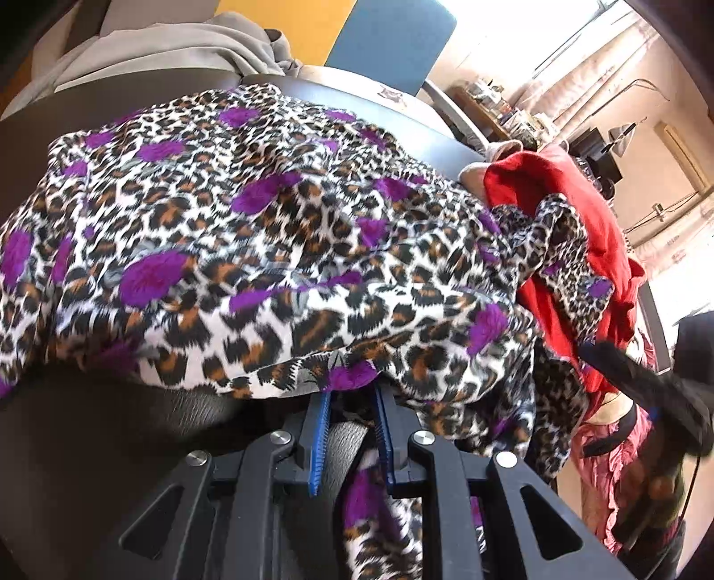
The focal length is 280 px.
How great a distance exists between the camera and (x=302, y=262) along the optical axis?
143mm

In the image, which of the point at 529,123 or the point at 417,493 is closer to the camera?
the point at 417,493

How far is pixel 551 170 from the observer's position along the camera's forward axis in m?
0.288

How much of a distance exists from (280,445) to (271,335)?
34 millimetres

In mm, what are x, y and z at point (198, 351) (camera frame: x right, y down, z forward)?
(-49, 15, 77)

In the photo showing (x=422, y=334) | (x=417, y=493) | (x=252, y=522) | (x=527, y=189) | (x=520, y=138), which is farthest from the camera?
(x=520, y=138)

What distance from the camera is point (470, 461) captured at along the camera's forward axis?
69 millimetres

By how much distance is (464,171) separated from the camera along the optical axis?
35.0 centimetres

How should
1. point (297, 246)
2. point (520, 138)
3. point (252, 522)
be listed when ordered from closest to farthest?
point (252, 522), point (297, 246), point (520, 138)

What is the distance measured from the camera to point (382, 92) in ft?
1.927

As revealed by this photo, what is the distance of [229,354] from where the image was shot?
8.0 centimetres

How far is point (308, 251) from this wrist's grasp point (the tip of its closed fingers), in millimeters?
70

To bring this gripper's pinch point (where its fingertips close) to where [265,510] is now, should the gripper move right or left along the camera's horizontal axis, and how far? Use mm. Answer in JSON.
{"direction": "left", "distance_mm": 20}

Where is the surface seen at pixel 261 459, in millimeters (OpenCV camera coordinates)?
(-25, 42, 64)

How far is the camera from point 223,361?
0.079 meters

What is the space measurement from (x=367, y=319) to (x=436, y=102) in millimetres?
1027

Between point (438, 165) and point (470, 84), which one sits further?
point (470, 84)

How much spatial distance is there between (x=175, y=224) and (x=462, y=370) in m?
0.155

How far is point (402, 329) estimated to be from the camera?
9.7cm

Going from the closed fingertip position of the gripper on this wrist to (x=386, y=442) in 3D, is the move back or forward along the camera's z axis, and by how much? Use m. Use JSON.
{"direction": "back", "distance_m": 0.055}

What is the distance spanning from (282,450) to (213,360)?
0.035 metres

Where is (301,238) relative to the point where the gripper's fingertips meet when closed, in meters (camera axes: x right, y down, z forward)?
(-0.028, -0.072, 0.016)

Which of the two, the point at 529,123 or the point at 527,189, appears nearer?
the point at 527,189

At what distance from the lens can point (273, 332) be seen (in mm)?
83

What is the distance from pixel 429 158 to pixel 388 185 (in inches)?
7.90

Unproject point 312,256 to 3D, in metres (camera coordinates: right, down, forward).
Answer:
(-0.022, -0.026, 0.145)
